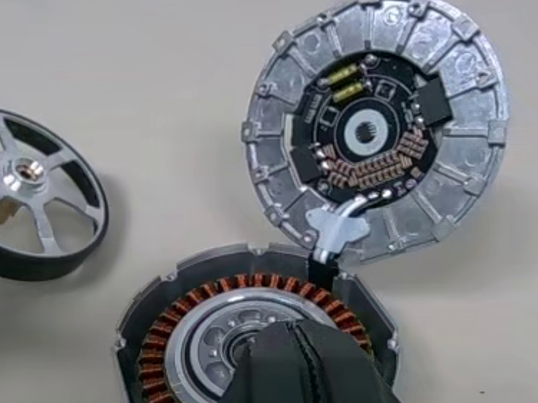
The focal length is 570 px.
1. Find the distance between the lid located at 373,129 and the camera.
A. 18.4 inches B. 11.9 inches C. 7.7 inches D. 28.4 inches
C.
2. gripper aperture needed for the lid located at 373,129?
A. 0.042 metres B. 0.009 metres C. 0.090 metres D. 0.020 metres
C.
